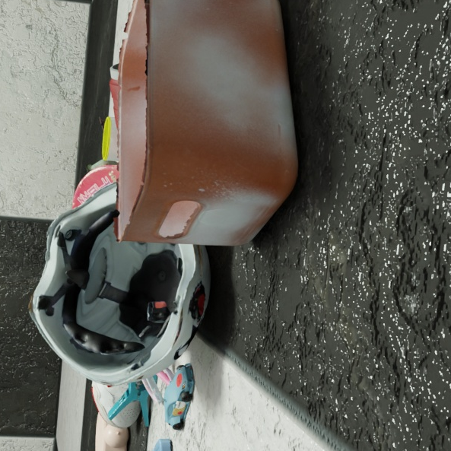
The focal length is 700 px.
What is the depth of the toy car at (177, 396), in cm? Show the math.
Opposite edges: (186, 363), (175, 429)
Real size ≈ 9.6 cm
Size in pixels = √((186 − 175)² + (429 − 363)²) = 67 px
Depth = focal length × real size / size in pixels = 700 × 9.6 / 67 = 100.3 cm
